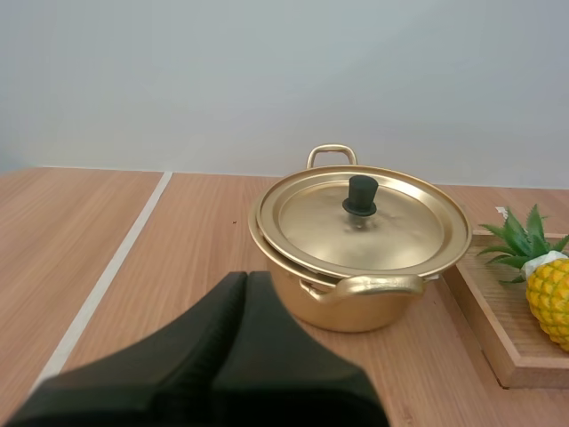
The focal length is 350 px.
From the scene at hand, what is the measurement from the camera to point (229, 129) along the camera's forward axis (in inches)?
18.01

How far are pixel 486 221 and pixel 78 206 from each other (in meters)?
0.499

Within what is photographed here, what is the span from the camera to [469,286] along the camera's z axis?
294mm

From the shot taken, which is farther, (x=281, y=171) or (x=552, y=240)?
(x=281, y=171)

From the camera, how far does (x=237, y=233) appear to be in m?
0.382

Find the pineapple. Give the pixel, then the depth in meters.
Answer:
[551,298], 0.253 meters

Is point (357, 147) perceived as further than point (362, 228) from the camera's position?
Yes

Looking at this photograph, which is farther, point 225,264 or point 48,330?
point 225,264

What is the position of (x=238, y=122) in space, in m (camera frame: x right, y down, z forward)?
(-0.068, -0.118, 0.452)

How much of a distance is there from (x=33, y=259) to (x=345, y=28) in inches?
15.95

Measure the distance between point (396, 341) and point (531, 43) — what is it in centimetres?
38.4

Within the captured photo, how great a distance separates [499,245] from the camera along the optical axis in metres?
0.364

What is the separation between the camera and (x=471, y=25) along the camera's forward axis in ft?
1.284

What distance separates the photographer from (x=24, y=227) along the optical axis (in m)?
0.369

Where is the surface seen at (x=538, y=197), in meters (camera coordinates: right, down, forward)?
(0.352, -0.022, 0.487)

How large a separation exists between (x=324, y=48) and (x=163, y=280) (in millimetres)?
311

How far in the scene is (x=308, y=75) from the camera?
420 millimetres

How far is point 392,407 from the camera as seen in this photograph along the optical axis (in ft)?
0.745
